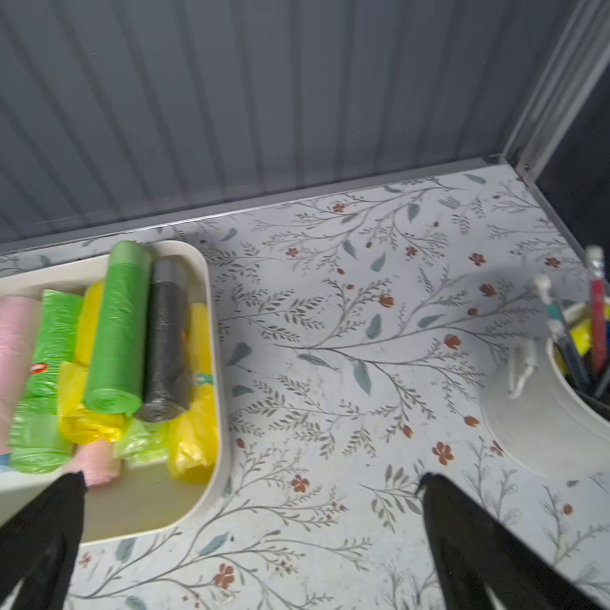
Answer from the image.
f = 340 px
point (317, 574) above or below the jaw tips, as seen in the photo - below
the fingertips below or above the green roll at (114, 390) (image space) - below
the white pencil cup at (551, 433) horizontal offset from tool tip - 20.7 centimetres to the right
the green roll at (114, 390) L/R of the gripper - left
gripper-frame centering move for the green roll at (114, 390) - 10.5 centimetres to the left, 7.9 centimetres down
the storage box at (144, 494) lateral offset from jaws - 9.9 centimetres to the left
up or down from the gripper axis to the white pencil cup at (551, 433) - down
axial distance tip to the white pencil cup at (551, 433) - 11.5 centimetres
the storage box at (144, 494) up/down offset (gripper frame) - 18.9 centimetres down
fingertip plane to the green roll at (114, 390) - 13.2 centimetres
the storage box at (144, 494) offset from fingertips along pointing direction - 13.4 centimetres
